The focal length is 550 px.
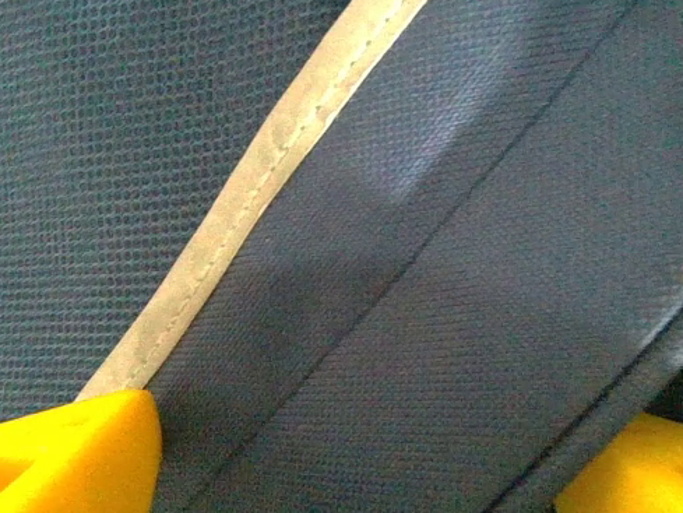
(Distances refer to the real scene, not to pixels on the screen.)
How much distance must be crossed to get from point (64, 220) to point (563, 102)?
91 millimetres

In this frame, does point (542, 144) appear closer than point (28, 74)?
Yes

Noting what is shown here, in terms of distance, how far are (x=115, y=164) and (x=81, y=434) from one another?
0.049 m

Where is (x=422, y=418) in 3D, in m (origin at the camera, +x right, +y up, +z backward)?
(0.012, -0.023, -0.079)

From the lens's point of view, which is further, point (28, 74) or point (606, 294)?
point (28, 74)

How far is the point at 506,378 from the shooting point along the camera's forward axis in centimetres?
7.4

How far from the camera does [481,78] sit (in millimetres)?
79

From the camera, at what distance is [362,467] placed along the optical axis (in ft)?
0.268

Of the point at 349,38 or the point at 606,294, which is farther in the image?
the point at 349,38

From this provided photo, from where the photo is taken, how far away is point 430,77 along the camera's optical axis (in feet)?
0.275

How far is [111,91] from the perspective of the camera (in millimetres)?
102

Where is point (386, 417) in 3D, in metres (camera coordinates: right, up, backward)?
(0.007, -0.024, -0.081)

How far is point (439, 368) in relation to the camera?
0.079 metres

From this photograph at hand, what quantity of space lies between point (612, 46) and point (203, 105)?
6.6 centimetres

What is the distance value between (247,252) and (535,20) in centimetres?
5.8

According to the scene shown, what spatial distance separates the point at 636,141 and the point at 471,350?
0.035m

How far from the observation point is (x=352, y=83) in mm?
90

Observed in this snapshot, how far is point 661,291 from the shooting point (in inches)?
2.60

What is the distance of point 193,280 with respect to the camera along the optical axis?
0.323 ft

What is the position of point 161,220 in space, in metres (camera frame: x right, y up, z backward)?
(-0.033, 0.007, -0.099)

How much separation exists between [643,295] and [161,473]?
0.083 metres
